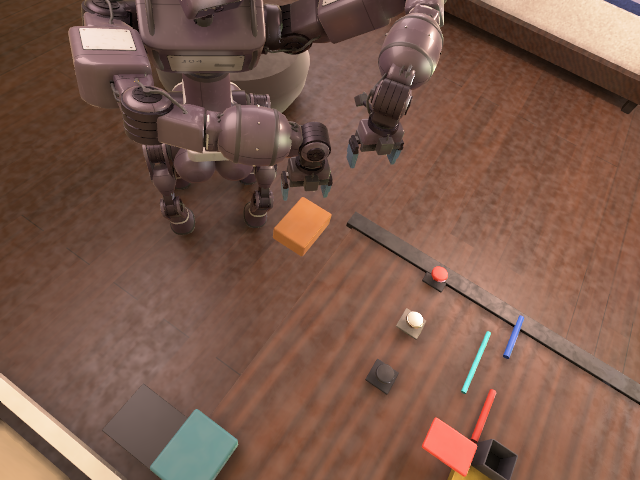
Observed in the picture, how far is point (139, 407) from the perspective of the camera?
4.648 ft

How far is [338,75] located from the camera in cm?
278.9

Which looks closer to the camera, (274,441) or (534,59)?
(274,441)

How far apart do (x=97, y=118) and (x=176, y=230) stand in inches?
35.63

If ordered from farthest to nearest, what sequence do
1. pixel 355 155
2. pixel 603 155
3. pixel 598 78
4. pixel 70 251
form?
pixel 598 78 > pixel 603 155 > pixel 70 251 > pixel 355 155

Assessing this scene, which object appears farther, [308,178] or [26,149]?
[26,149]

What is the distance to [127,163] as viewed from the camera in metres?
2.159

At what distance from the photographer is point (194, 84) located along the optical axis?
140.6 cm

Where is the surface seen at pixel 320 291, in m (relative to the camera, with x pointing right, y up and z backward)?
(0.001, -0.132, -1.089)

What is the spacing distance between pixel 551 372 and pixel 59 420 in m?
1.613

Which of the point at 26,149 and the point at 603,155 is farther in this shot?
the point at 603,155

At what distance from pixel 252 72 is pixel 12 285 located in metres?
1.460

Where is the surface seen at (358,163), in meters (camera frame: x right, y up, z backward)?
(0.218, 0.433, -2.400)

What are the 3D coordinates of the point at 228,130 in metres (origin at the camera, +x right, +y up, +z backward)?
(-0.182, 0.218, -0.842)

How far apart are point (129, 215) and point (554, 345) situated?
1.800 metres

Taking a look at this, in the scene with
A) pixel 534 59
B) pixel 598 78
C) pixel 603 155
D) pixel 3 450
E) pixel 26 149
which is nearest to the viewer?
pixel 3 450

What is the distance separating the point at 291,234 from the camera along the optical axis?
1107mm

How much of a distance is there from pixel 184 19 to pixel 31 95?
5.806ft

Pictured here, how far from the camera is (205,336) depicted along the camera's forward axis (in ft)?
5.758

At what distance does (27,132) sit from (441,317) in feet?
7.322

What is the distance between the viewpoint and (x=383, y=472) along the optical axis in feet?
2.918

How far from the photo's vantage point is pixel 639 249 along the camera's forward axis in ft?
7.797

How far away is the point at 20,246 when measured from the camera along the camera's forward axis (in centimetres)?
184.0
